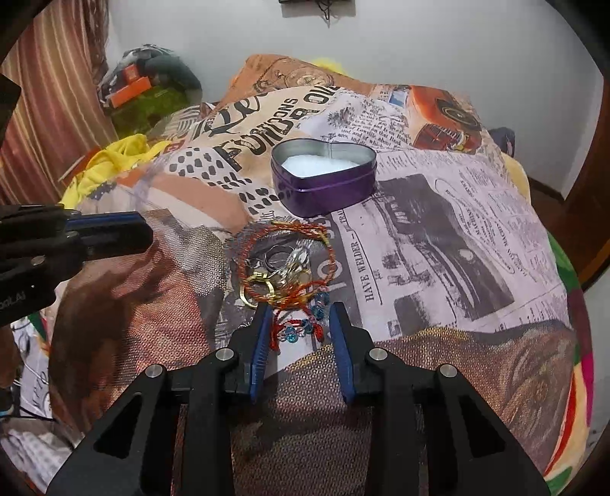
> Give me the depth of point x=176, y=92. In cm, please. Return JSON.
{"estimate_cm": 122.1}
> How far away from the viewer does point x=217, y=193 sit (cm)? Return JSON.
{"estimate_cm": 17.8}
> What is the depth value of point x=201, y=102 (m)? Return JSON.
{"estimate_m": 1.398}
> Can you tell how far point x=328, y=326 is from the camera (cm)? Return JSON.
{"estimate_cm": 11.5}
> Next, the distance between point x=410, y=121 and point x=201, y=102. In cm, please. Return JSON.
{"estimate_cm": 169.8}
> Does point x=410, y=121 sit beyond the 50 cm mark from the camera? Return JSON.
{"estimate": false}
